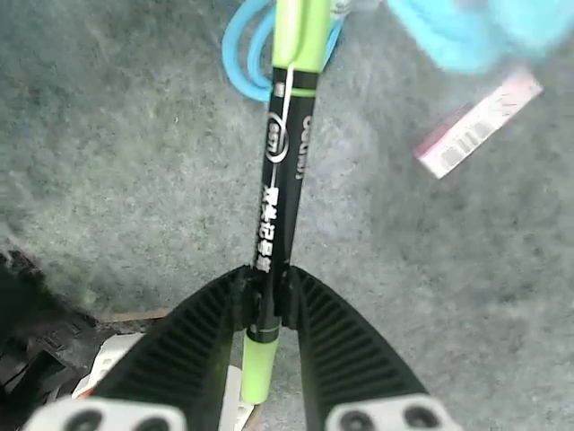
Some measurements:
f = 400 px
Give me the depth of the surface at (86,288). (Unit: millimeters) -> That's 234 millimeters.
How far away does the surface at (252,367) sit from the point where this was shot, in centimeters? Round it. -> It's about 15 centimeters away.
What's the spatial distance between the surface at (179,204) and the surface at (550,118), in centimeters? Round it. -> They're about 19 centimeters apart.
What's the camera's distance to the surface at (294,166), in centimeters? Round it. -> The camera is 11 centimeters from the surface at (294,166).
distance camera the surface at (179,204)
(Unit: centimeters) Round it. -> Maybe 22 centimeters.
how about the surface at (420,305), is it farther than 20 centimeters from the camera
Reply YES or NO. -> YES.
